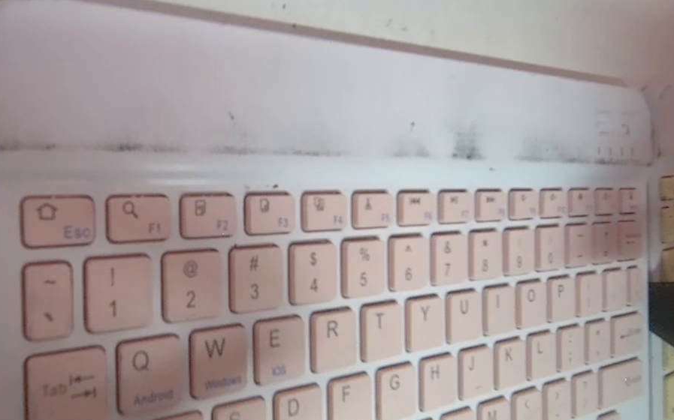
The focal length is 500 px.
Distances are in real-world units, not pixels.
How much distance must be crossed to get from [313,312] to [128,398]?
0.05m

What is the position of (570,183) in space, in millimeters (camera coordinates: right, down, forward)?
(81, -9, 213)

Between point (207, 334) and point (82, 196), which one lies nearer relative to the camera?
point (82, 196)

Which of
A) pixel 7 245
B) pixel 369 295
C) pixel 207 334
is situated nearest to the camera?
pixel 7 245

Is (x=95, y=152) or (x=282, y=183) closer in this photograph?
(x=95, y=152)

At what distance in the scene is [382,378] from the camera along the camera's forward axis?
15.2cm

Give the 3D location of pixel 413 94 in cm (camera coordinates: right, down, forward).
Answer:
(2.0, -3.1, 15.7)

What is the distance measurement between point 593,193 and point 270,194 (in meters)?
0.15

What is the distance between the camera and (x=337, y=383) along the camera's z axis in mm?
142

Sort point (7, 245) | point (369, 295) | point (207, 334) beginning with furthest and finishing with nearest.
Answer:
point (369, 295) > point (207, 334) > point (7, 245)

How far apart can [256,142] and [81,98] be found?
0.142ft

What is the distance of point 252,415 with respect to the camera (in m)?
0.12

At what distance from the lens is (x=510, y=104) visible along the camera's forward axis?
0.19m

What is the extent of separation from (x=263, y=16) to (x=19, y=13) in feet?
0.19

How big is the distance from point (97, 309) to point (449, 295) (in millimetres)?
110

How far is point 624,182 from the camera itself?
238 mm

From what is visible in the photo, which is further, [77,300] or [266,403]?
[266,403]

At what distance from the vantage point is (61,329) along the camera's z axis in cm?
9.2

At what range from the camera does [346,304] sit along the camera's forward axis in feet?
0.47

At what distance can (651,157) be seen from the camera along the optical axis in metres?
0.25

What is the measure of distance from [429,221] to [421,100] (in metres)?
0.03

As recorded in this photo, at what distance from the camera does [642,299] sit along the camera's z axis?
0.25 metres

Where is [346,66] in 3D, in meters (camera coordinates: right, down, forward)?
(0.001, -0.036, 0.141)
